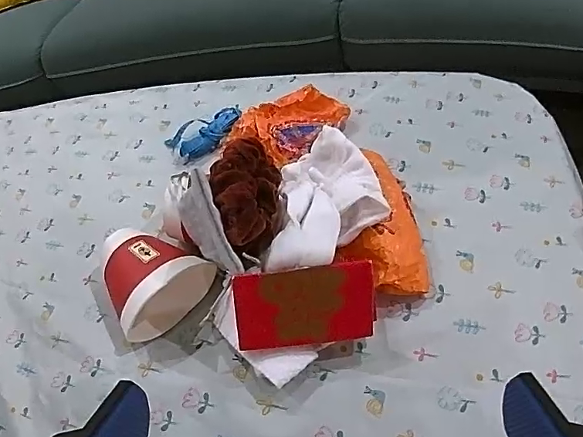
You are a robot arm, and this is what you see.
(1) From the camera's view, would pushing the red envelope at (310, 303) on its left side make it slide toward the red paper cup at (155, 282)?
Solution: no
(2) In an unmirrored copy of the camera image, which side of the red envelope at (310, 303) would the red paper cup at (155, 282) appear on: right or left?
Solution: left
